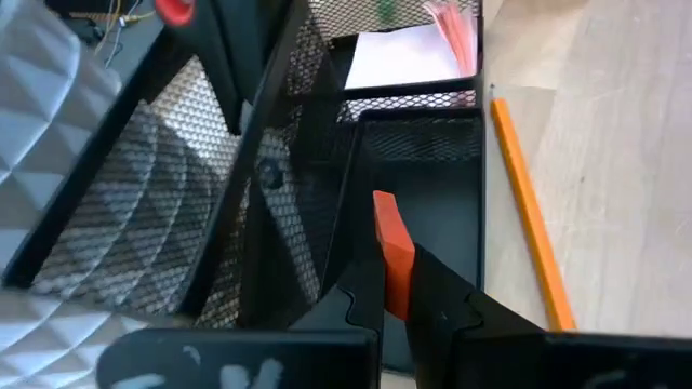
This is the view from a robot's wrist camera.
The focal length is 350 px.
> From the camera, how far is the point at x=553, y=118? Measure in cm. Digits only.
17
> From this vantage point, how far off is the point at x=351, y=273? Measure in cm. Digits only.
8
> Which object has the greater depth, the point at x=468, y=28 or the point at x=244, y=252?
point at x=468, y=28
